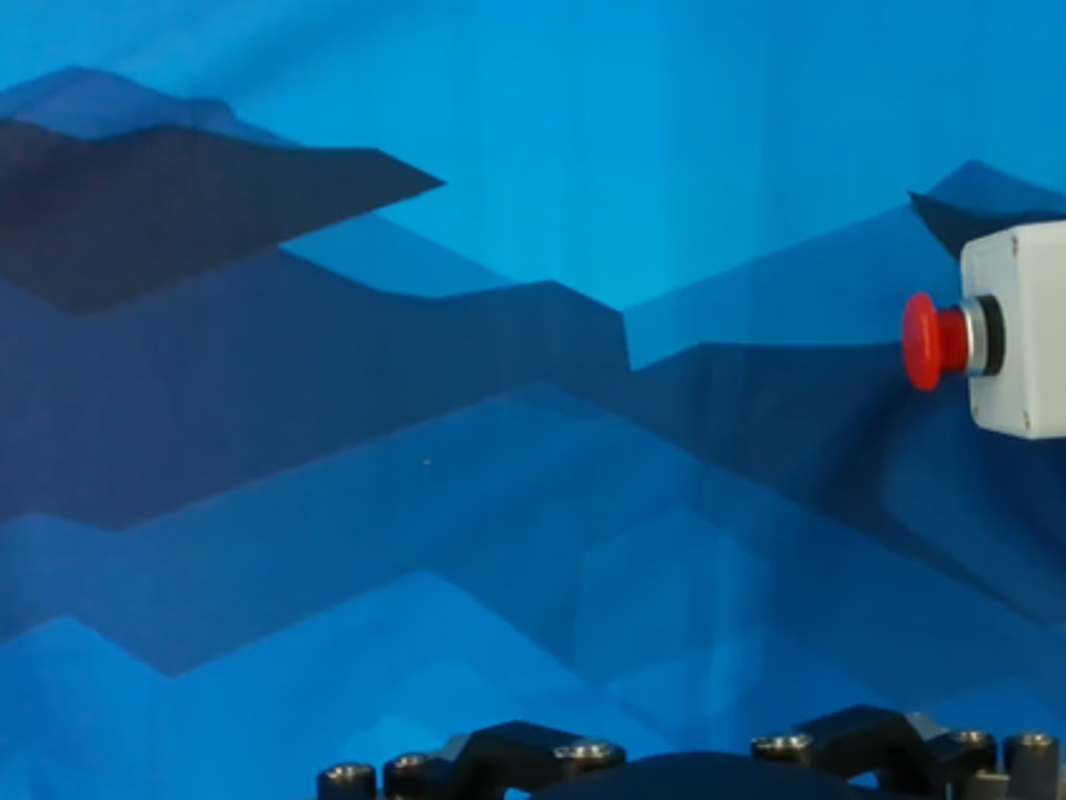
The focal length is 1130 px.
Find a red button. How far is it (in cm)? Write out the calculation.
Location: (931, 327)
Edge pixels: (936, 309), (936, 384)
Span in the image = 384 - 309 = 75 px
Actual span ≈ 2.7 cm
Depth = focal length × actual span / span in the image = 1130 × 2.7 / 75 = 40.7 cm
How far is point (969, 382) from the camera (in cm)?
45.0
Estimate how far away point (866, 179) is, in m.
0.449
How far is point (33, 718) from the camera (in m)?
0.446
